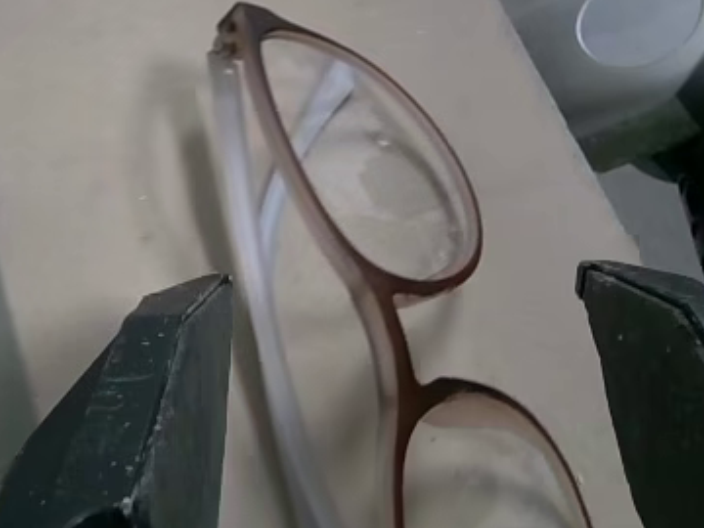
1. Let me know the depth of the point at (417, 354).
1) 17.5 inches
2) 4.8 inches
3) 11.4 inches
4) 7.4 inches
2)
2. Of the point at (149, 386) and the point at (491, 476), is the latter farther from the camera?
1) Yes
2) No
1)
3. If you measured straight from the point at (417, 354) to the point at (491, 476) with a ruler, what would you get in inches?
0.9 inches
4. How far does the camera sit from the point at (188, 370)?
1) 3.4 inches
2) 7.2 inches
1)
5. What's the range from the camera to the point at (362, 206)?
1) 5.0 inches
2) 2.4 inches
1)
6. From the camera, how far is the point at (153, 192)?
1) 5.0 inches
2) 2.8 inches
1)
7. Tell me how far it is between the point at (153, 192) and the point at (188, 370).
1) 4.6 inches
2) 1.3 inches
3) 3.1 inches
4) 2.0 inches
4)
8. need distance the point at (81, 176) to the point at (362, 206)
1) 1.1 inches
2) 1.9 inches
2)
